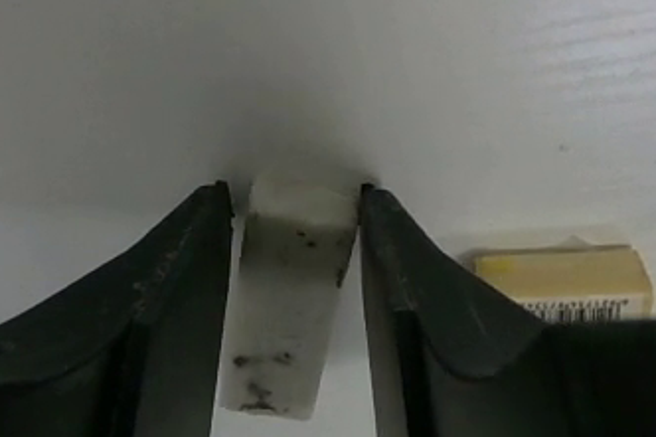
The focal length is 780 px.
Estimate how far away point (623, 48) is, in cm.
13.2
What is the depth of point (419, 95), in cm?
13.8
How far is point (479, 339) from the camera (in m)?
0.08
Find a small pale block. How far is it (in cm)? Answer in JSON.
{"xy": [291, 295], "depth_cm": 14.9}
